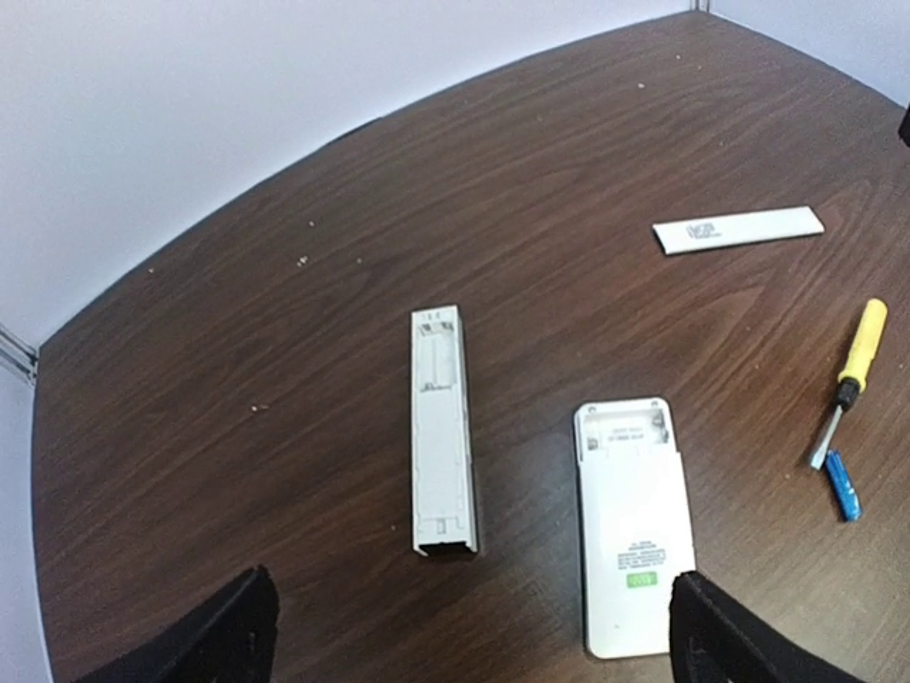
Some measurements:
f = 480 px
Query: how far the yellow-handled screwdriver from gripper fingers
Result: Approximately 27.6 cm.
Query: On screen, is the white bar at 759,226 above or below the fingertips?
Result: Above.
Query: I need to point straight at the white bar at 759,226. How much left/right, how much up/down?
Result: Right: 22.5 cm; up: 4.7 cm.
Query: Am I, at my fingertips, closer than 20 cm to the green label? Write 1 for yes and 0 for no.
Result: 1
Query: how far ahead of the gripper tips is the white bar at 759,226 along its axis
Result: Approximately 27.3 cm.
